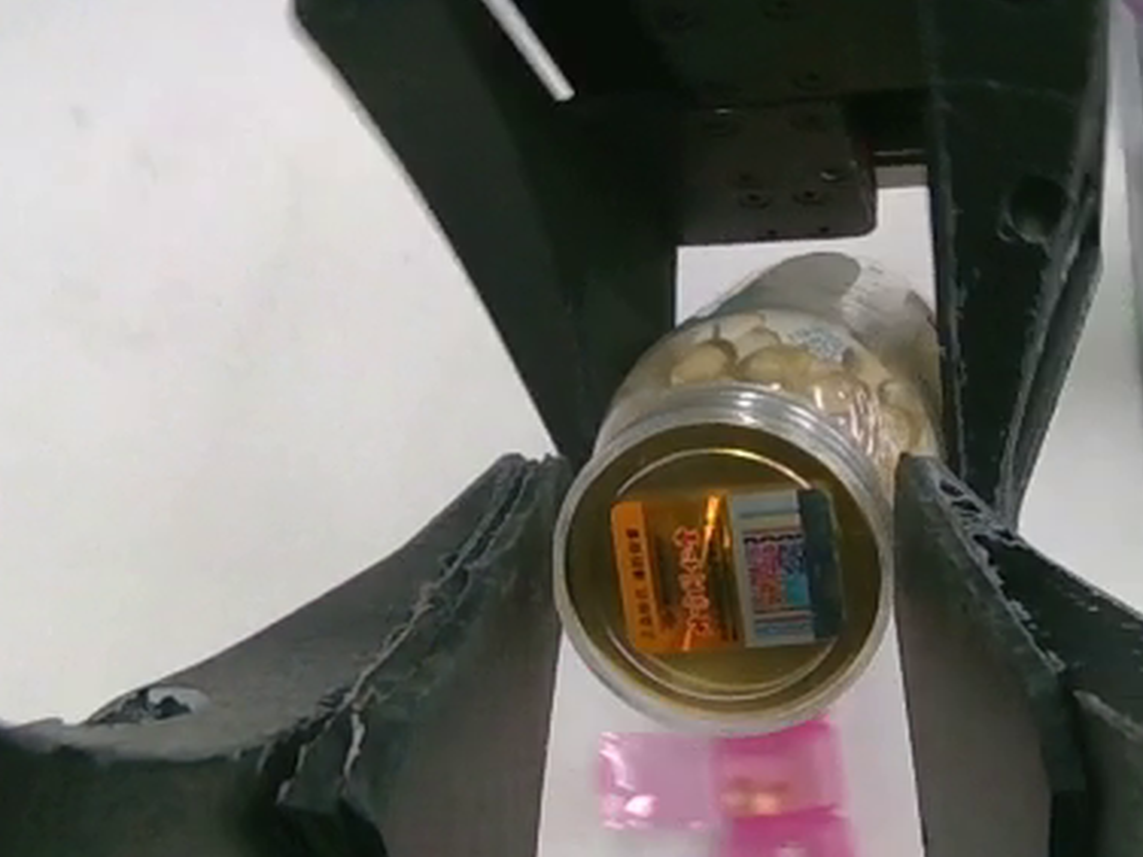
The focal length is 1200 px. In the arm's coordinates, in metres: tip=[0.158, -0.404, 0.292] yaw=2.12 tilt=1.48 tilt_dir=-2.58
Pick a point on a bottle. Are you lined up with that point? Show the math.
Bottle: pixel (728, 512)
Going straight down, the gripper lands at: (734, 487)
Error right in the picture ≈ 0.000 m
Error up in the picture ≈ -0.009 m
Picture right, in the arm's axes = (cos(yaw), sin(yaw)) = (cos(2.12), sin(2.12)) = (-0.522, 0.853)
Picture up, in the arm's axes = (-sin(yaw), cos(yaw)) = (-0.853, -0.522)
Move = error right × picture right + error up × picture up = 0.000 × (-0.522, 0.853) + (-0.009) × (-0.853, -0.522) = (0.008, 0.005) m
Target = tip + move = (0.158, -0.404) + (0.008, 0.005) = (0.166, -0.399) m
Distance to move = √(0.008² + 0.005²) = 0.009 m
Lined up (within 0.02 m)? 0.009 < 0.02, so yes
